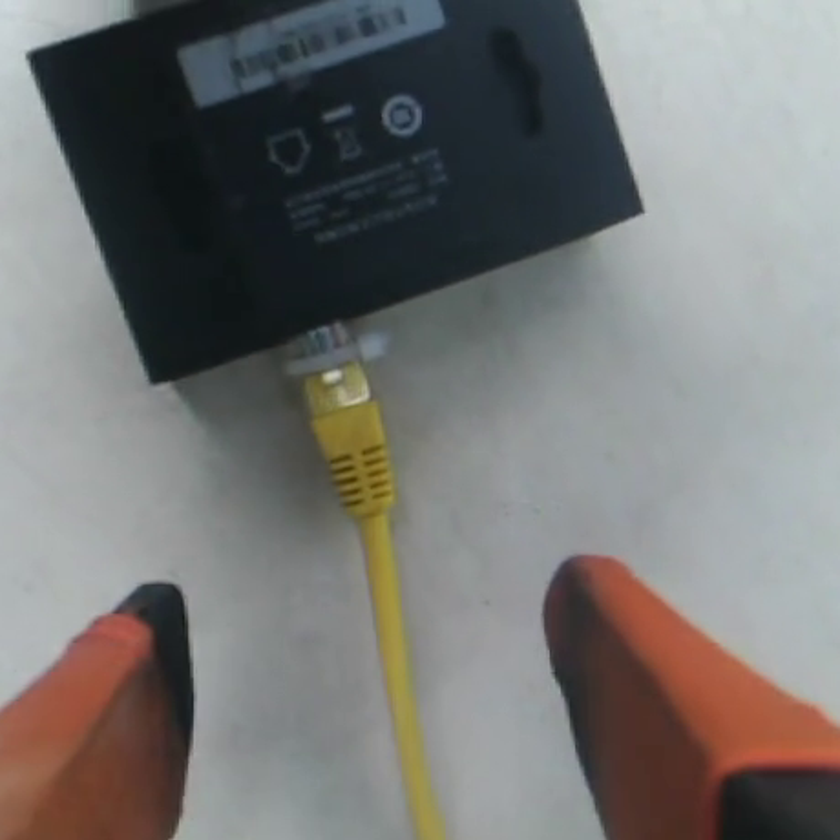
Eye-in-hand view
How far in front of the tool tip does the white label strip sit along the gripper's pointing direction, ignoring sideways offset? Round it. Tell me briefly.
Something like 5 centimetres.
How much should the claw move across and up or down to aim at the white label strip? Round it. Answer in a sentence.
The move is 1 centimetre left and 8 centimetres up.
